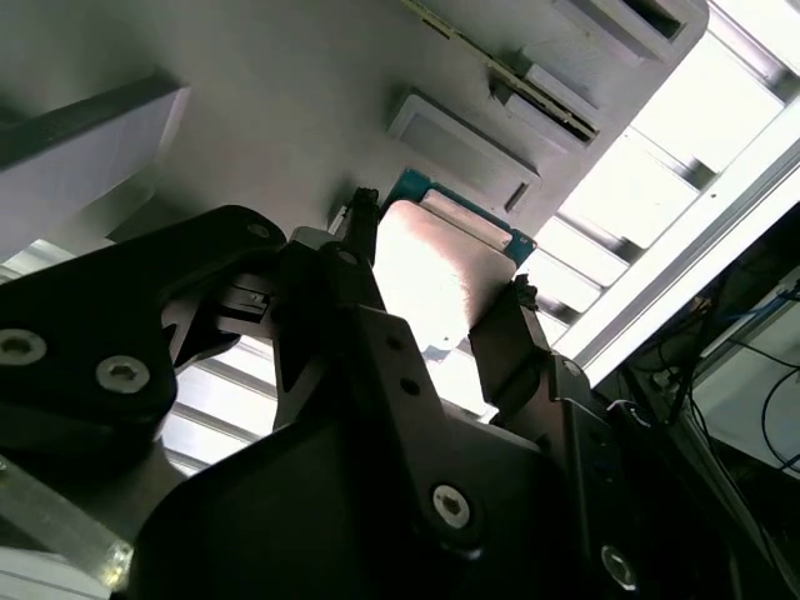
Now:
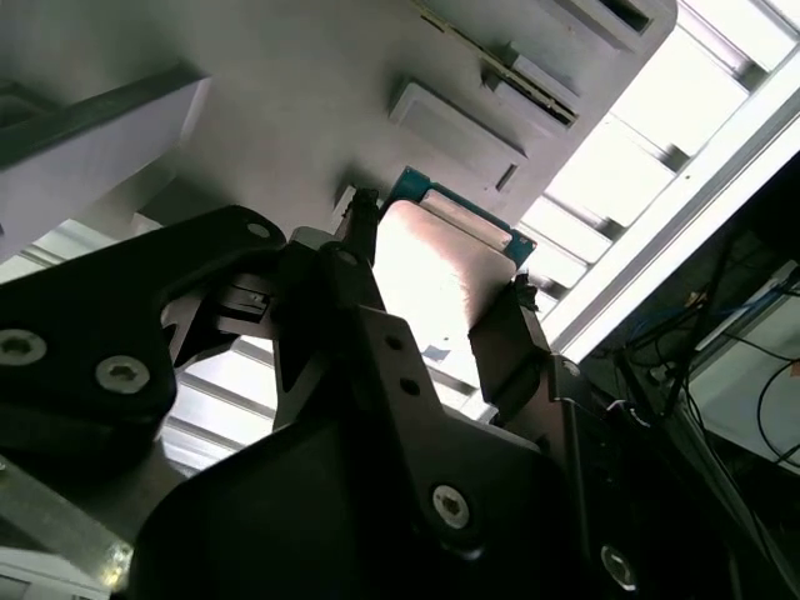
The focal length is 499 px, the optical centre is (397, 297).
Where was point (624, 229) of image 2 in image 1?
[642, 251]
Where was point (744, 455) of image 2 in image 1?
[747, 461]
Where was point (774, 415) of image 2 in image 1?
[778, 422]
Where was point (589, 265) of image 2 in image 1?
[603, 289]
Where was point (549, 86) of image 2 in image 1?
[565, 98]
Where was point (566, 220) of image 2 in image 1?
[580, 241]
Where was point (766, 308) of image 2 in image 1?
[772, 313]
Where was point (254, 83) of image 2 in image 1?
[238, 93]
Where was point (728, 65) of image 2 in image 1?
[760, 74]
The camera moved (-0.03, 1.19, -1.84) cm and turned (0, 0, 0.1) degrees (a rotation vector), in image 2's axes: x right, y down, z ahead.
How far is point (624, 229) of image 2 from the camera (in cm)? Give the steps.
Same point in image 1: (642, 251)
Lens distortion: small
Without the rotation = (642, 251) rotated by (0, 0, -0.1) degrees = (642, 251)
Shift in y = 251 − 229 = 22 px
Pixels from centre = 251 − 297 = -46 px
Depth = (focal length × move down − pixels from centre × move ahead) ÷ shift = (499 × 1.19 − (-46) × (-1.84)) ÷ 22 = (593.81 − 84.64) ÷ 22 = 509.17 ÷ 22 = 23.1 cm
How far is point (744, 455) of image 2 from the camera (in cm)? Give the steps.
Same point in image 1: (747, 461)
Lens distortion: small
Without the rotation = (747, 461) rotated by (0, 0, -0.1) degrees = (747, 460)
Shift in y = 460 − 455 = 5 px, too small to triangulate
Depth ≈ 143.4 cm
